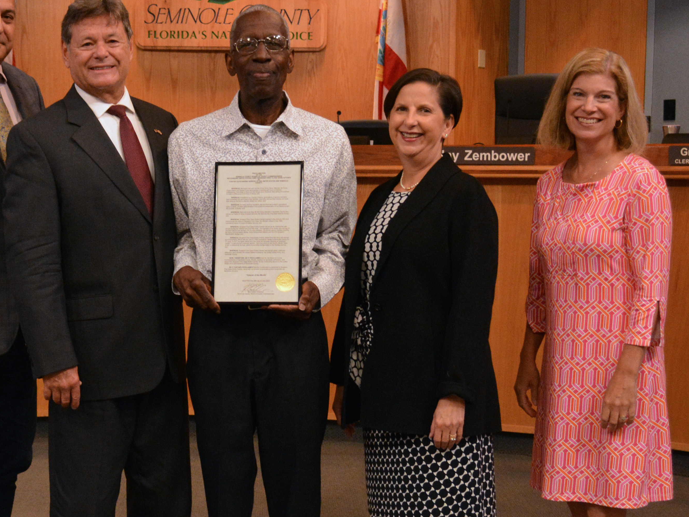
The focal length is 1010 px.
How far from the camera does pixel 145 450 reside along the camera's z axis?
2.36 meters

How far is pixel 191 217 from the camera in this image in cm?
224

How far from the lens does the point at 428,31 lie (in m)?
7.41

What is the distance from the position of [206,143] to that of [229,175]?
0.11 metres

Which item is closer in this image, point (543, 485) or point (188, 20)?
point (543, 485)

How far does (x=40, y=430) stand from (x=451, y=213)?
3.23 meters

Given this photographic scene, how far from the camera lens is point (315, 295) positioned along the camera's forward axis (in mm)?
2166

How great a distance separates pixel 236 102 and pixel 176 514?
100cm

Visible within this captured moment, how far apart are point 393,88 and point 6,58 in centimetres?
104

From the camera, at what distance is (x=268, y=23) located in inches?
84.2

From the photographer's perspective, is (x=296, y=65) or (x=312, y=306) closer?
(x=312, y=306)

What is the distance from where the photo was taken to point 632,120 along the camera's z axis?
2309 mm

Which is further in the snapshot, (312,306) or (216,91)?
(216,91)

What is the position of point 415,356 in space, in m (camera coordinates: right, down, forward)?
(0.15, 0.21, 2.16)

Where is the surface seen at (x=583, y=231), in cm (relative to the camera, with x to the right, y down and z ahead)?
(52, -6, 227)

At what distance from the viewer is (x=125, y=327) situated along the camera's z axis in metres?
2.22

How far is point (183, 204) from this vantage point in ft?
7.45

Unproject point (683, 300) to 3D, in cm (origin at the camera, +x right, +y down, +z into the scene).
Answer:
(131, 17, 403)

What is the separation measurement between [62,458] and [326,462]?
2094 mm

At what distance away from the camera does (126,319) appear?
2.22m

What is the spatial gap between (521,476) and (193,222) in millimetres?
2380
